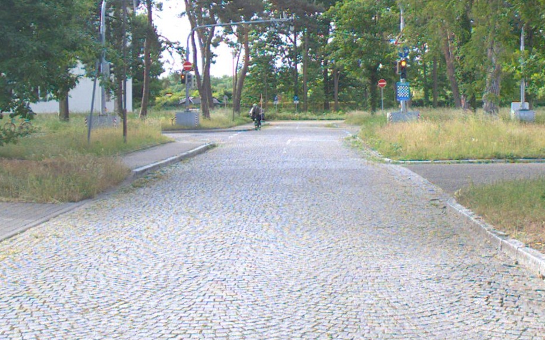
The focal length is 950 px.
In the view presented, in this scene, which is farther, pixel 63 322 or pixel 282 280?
pixel 282 280

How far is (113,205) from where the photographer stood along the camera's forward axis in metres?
15.7

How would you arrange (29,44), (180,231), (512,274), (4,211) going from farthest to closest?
1. (29,44)
2. (4,211)
3. (180,231)
4. (512,274)

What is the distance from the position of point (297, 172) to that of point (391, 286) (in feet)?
42.8

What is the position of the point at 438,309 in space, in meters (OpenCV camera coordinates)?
(1.26, 1.00, 7.19)

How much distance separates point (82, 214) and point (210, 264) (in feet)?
20.0

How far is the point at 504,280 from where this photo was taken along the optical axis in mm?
8130

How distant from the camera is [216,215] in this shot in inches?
526

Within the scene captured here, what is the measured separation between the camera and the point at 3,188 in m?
17.1

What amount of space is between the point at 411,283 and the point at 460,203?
21.9 feet

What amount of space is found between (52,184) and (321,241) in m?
7.56

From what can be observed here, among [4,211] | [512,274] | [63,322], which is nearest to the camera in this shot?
[63,322]

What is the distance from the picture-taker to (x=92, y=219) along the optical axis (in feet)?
45.0

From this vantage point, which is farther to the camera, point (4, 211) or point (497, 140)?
point (497, 140)

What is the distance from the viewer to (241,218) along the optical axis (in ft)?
42.3

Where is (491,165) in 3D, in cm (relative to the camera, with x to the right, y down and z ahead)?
(540, -10, 2319)

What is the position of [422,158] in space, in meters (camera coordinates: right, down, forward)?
(4.20, -0.31, 26.46)

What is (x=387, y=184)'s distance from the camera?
61.0 feet

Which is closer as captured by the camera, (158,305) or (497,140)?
(158,305)

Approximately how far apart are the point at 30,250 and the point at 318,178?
30.4ft

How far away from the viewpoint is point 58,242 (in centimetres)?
1135

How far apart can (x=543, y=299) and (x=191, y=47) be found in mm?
63107

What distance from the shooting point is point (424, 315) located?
7.14 metres
